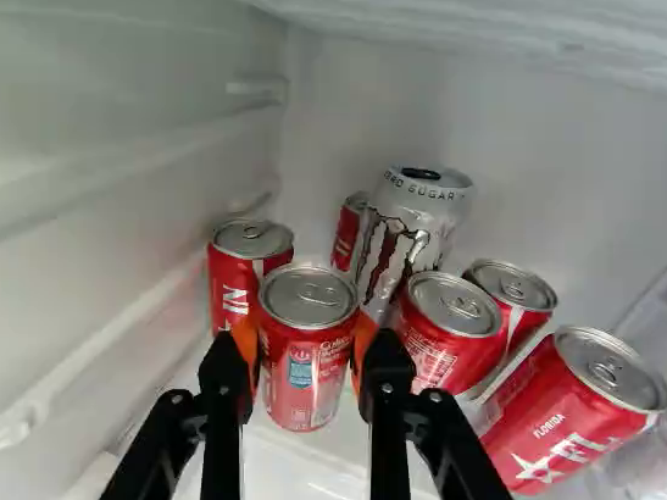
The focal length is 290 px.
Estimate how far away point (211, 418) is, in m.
0.114
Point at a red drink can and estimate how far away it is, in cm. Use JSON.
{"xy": [300, 298], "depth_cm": 15.5}
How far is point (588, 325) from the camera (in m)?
0.289
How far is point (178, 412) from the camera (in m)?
0.116
